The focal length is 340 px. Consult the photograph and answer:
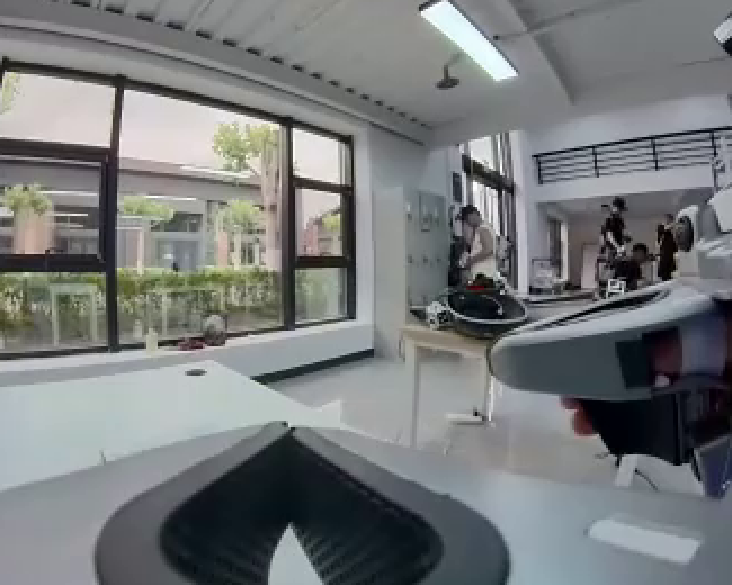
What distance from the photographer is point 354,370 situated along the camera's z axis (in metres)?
3.349

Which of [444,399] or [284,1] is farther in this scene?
[444,399]

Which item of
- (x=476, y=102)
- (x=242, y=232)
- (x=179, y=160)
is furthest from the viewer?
(x=476, y=102)

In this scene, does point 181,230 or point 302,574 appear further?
point 181,230

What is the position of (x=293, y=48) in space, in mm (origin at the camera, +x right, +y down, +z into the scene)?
(-521, -2065, 2419)

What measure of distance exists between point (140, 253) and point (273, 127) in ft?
5.985

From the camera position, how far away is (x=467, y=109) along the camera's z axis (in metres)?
3.826

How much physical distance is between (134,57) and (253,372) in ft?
8.866

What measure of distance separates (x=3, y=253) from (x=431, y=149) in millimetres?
4820

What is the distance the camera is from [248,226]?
2958 mm

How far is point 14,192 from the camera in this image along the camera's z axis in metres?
1.464

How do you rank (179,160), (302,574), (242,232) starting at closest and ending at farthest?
(302,574) < (179,160) < (242,232)

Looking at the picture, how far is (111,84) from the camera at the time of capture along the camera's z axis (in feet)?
6.072

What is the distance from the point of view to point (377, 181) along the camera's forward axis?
377.3 centimetres

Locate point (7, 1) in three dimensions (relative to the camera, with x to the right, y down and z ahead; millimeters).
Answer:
(-2145, -1870, 922)

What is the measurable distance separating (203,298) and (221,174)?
112.3 centimetres

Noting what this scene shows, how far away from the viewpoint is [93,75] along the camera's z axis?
1733 millimetres

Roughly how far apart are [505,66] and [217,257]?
279.2cm

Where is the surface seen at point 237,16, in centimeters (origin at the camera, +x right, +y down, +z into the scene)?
(-83.8, -202.1, 190.1)

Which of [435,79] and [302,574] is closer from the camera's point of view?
[302,574]

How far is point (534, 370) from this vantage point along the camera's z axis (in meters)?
0.158

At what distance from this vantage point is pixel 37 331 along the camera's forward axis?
166.6 centimetres

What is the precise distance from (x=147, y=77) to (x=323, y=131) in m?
1.948
